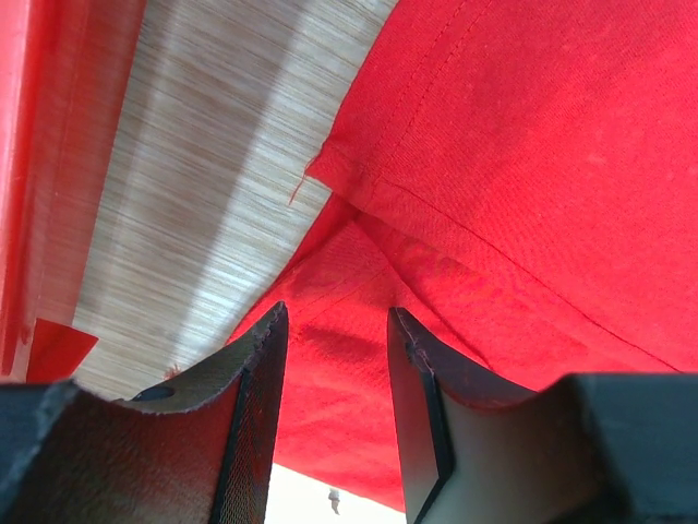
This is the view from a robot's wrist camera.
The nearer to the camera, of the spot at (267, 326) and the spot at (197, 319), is the spot at (267, 326).
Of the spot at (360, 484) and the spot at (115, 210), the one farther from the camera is the spot at (360, 484).
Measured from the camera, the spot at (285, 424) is 18.8 cm away.
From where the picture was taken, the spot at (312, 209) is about 14.9 cm away.
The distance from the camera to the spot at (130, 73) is 12.9 cm.
